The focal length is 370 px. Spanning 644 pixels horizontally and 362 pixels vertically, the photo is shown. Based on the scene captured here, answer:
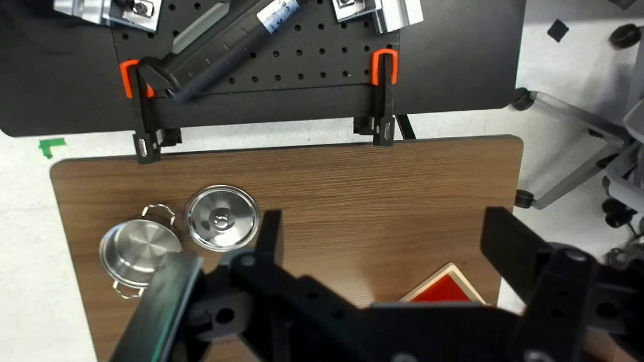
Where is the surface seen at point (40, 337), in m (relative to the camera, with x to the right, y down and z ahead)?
(-1.053, 0.577, 1.378)

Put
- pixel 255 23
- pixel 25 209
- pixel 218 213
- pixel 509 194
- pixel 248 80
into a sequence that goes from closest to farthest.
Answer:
pixel 255 23 → pixel 248 80 → pixel 218 213 → pixel 509 194 → pixel 25 209

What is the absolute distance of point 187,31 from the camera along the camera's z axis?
39.4 cm

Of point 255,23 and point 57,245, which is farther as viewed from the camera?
point 57,245

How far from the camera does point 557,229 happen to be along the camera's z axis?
1577mm

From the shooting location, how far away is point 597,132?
4.396ft

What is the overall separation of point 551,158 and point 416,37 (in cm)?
127.6

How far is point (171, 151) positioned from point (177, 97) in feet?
0.341

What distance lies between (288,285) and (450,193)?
1.558 ft

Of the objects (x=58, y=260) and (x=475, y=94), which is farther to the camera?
(x=58, y=260)

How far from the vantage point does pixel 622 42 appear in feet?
4.295

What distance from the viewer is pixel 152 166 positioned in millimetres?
472

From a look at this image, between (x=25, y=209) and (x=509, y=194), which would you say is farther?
(x=25, y=209)

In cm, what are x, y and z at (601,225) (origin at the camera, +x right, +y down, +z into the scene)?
(120.1, 18.6, 159.4)

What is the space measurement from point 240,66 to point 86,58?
17.1cm

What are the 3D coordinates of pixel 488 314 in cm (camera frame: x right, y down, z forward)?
(4.2, 3.3, 9.3)

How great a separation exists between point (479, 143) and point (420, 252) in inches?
7.09

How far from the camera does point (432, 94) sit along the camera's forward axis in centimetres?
48.6

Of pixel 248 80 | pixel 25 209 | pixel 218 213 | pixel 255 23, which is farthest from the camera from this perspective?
pixel 25 209

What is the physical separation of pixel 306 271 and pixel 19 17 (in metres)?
0.455

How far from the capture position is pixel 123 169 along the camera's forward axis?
1.541 ft

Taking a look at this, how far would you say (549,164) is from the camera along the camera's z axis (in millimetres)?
1470

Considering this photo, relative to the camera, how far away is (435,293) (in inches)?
22.52
